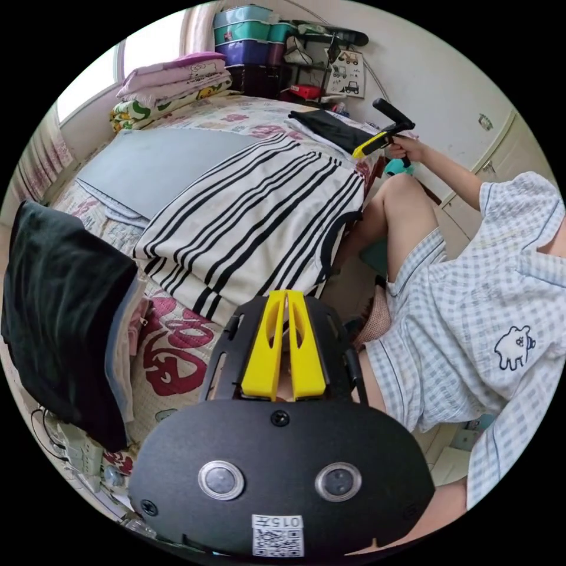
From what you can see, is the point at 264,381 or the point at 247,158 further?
the point at 247,158

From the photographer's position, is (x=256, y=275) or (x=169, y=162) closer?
(x=256, y=275)

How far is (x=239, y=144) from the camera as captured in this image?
0.451 meters

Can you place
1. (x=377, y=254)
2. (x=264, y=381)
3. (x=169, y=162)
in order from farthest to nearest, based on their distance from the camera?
(x=377, y=254)
(x=169, y=162)
(x=264, y=381)

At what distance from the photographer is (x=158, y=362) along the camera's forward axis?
21.9cm

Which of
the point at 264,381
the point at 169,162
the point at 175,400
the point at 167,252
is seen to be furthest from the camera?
the point at 169,162

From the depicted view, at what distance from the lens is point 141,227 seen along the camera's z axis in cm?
32.0

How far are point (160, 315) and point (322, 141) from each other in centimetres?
86.7

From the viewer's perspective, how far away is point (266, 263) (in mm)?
310

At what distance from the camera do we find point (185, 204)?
31.5cm

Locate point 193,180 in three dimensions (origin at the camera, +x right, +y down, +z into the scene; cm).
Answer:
(-25.4, -30.3, 36.4)

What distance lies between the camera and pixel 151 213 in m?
0.314

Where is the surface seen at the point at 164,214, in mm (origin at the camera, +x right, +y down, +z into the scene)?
(-275, -169, 296)

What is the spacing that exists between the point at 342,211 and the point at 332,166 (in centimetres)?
23.1

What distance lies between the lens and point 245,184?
37.5cm

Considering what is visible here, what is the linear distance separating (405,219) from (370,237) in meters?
0.221

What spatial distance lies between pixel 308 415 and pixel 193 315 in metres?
0.272

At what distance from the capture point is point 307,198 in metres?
0.389

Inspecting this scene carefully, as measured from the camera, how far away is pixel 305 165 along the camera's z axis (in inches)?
17.23

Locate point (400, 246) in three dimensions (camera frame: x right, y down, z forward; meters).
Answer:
(0.372, -0.135, 0.443)

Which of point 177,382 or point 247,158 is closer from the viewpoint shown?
point 177,382

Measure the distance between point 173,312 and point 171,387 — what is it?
5.24 inches

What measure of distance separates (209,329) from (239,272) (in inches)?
4.47
